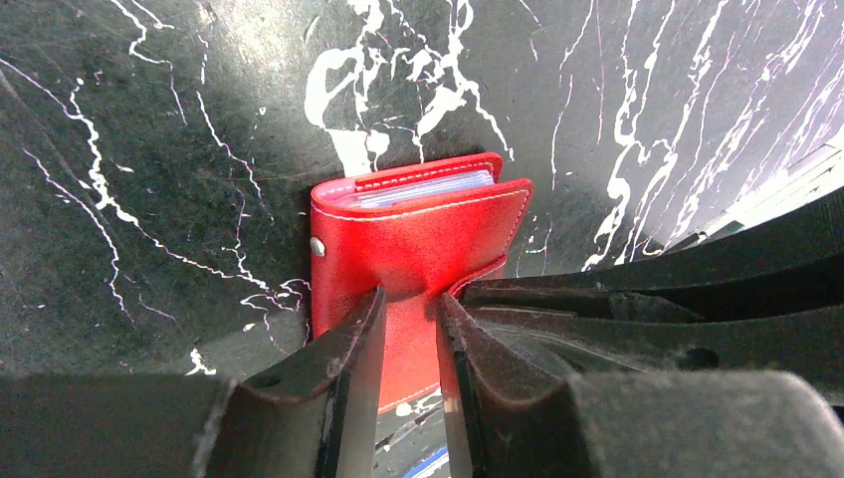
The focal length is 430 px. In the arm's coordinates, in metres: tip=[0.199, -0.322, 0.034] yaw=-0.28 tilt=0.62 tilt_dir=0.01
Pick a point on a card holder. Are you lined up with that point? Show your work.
Card holder: pixel (418, 234)
Where the gripper would land, going straight down: (403, 289)
Gap right in the picture ~ 0.006 m
Gap up in the picture ~ 0.023 m
Picture right, in the arm's axes = (cos(yaw), sin(yaw)) = (cos(-0.28), sin(-0.28)) = (0.961, -0.276)
Picture up, in the arm's axes = (-sin(yaw), cos(yaw)) = (0.276, 0.961)
Move = gap right * picture right + gap up * picture up = 0.006 * (0.961, -0.276) + 0.023 * (0.276, 0.961) = (0.012, 0.020) m
New position = tip + move = (0.199, -0.322) + (0.012, 0.020) = (0.211, -0.302) m
Distance to move = sqrt(0.012**2 + 0.020**2) = 0.023 m
Lined up (within 0.02 m)? 0.023 >= 0.02, so no
